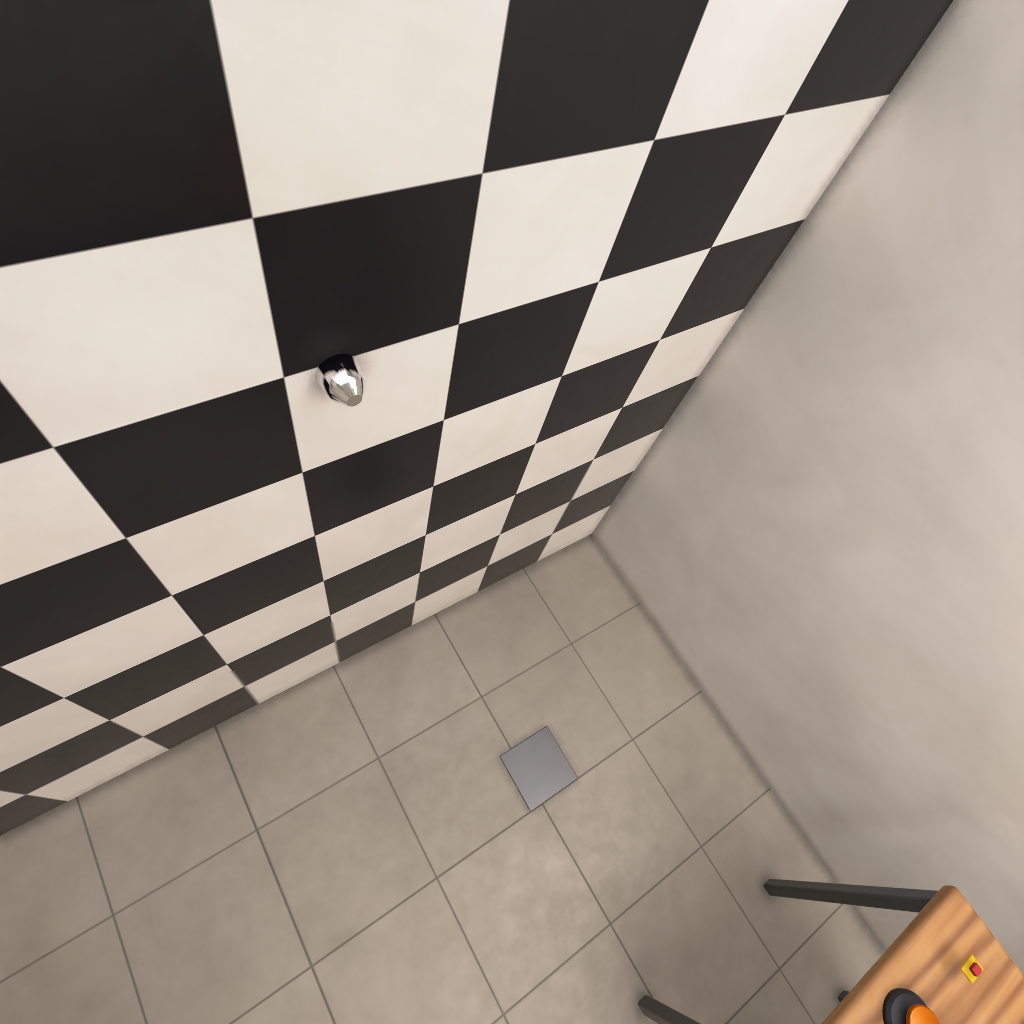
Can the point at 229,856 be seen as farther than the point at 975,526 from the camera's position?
Yes

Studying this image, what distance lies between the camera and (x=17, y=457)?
723 millimetres

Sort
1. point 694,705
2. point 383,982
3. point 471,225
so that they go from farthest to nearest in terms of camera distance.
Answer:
point 694,705
point 383,982
point 471,225

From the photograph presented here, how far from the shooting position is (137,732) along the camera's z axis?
5.422 ft

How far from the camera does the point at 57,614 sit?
1020mm

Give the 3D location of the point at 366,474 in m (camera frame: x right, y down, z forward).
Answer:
(-0.282, -0.073, 1.188)

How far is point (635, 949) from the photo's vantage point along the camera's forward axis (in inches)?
74.76

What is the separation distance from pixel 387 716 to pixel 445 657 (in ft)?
0.927

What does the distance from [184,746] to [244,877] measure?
17.12 inches

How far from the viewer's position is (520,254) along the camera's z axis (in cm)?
90.6

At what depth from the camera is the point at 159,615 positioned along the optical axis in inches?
47.39

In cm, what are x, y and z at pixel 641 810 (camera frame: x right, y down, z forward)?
(44.3, 102.1, 209.7)

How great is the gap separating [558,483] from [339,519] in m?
0.755

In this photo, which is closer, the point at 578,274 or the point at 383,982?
the point at 578,274

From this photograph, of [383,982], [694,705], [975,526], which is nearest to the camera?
[975,526]

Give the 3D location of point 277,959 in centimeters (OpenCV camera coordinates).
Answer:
(-65.9, 125.8, 172.2)

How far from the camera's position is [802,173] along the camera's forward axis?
1.144m

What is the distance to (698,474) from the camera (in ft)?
6.191

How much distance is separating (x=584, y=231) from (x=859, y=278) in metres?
0.676

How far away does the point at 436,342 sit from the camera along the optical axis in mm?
970

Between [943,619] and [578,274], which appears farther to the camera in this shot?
[943,619]

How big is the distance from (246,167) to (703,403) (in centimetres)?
141.3

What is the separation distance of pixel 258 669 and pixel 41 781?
1.862 feet
